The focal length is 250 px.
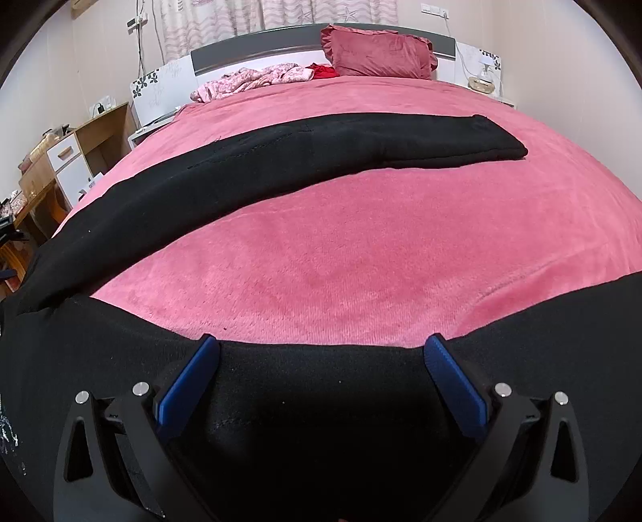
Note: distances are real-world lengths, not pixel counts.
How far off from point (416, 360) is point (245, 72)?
4.830ft

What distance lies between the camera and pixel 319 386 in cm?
9.4

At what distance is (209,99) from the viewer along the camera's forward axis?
1.011 metres

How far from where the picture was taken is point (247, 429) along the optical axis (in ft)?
0.269

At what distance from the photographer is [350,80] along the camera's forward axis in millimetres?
807

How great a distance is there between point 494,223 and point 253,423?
210mm

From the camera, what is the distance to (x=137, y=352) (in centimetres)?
10.3

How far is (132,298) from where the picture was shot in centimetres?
13.9

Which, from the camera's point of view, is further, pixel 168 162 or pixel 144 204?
pixel 168 162

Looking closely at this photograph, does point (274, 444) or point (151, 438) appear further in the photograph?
point (274, 444)

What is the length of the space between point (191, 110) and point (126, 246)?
1095 mm

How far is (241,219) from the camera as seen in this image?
0.183 m

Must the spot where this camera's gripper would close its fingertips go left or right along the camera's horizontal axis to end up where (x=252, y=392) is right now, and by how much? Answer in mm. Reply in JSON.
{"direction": "left", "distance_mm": 29}

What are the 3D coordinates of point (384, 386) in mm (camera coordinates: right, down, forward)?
(27, 48, 92)

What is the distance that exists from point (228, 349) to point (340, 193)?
5.73 inches

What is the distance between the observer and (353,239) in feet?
0.521

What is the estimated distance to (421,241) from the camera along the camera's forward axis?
15.6 cm

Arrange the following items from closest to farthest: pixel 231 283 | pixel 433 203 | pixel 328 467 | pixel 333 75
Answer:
pixel 328 467 → pixel 231 283 → pixel 433 203 → pixel 333 75

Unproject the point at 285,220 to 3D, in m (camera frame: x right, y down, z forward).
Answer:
(-0.025, -0.036, 0.176)

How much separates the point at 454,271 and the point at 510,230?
0.080 m

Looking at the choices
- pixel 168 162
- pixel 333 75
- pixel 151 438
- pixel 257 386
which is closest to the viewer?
pixel 151 438

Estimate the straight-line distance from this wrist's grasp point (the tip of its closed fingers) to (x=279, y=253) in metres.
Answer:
0.060

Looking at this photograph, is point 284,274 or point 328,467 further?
point 284,274

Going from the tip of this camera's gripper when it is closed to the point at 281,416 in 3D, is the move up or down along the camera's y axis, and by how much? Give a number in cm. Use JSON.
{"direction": "down", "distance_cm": 2.2}

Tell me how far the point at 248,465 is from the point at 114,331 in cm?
11.5

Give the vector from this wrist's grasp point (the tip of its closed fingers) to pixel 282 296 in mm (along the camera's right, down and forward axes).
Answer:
(-21, -23, 2)

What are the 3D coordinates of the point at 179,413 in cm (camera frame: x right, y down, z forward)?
(-4.7, 4.8, 6.3)
